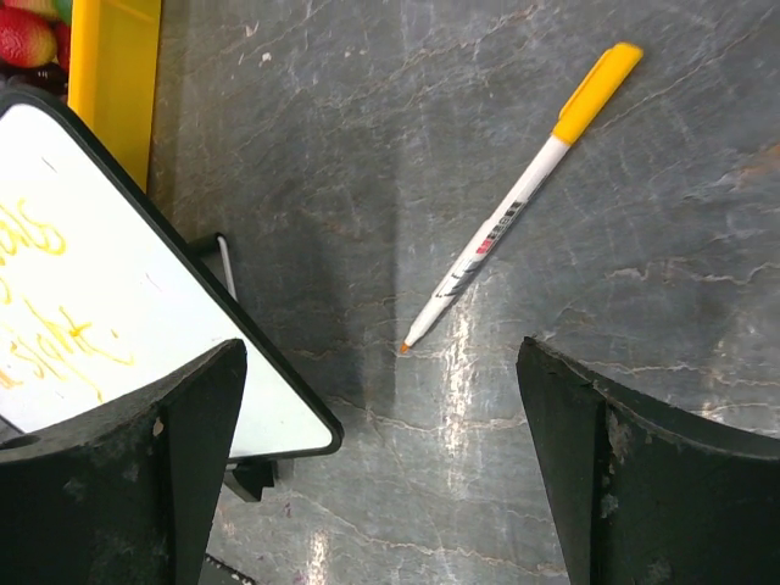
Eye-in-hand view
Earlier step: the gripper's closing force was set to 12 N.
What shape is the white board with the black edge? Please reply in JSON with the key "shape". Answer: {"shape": "rectangle with rounded corners"}
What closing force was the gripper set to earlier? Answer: It was set to 12 N.
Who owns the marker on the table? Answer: I can't tell from the photo who owns it.
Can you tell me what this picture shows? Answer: A marker with a yellow cap on its back end lies on a dark, veined stone-like surface between two black gripper fingers, beside a white board with yellow-orange scribbles and part of a yellow container.
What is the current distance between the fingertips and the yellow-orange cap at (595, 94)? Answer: 143 millimeters
